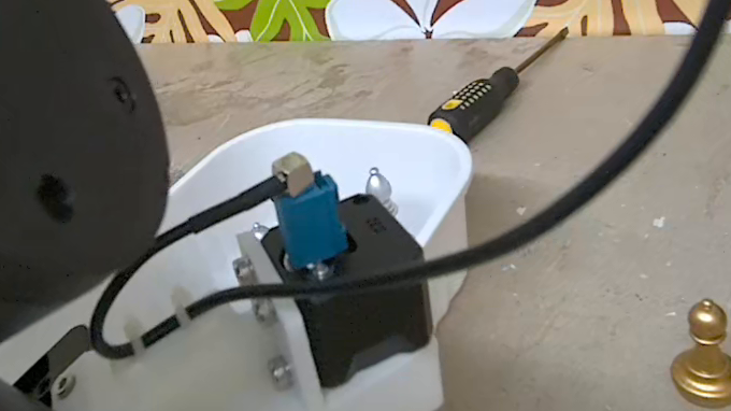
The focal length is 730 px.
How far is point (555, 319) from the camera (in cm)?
34.3
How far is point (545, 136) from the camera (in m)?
0.479
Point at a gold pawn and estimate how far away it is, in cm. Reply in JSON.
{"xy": [706, 373], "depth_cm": 28.3}
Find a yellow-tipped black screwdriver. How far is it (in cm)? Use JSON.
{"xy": [477, 100], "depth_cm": 49.0}
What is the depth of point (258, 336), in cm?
16.4
